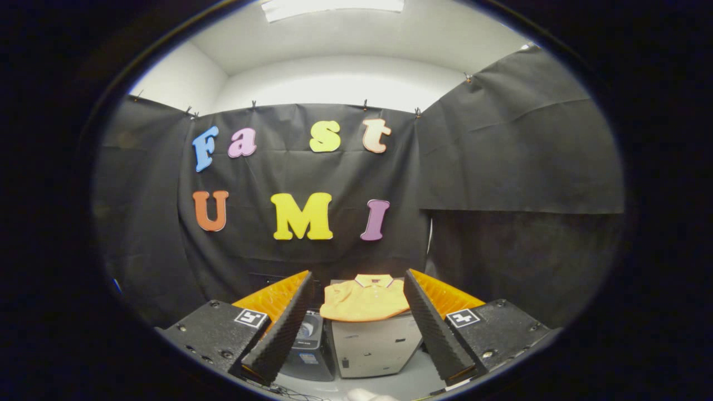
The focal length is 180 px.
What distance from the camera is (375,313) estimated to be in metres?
0.468

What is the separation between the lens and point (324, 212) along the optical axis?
3.402 ft

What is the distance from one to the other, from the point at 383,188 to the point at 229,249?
1140mm

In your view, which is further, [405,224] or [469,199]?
[405,224]

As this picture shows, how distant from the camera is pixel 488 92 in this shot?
50.4 centimetres

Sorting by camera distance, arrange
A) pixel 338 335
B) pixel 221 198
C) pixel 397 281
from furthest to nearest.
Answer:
pixel 221 198
pixel 397 281
pixel 338 335

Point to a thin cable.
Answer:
[295,394]

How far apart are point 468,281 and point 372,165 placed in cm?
96.0

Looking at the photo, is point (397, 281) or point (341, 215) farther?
point (341, 215)

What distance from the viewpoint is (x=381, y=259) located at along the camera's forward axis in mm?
1122

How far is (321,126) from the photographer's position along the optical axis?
1049 millimetres

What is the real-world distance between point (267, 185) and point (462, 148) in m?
1.112

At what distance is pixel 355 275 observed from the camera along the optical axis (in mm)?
1094

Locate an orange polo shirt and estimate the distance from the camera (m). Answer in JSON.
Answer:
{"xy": [365, 301], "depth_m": 0.549}

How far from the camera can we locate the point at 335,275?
1067 millimetres

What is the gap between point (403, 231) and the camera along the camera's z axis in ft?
3.609

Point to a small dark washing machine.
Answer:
[308,342]

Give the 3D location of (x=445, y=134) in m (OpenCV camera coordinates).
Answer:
(0.464, -0.433, 0.849)

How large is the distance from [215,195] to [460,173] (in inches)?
58.94

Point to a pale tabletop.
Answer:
[390,384]

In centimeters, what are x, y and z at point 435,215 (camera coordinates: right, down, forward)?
(44.4, 9.1, 100.9)
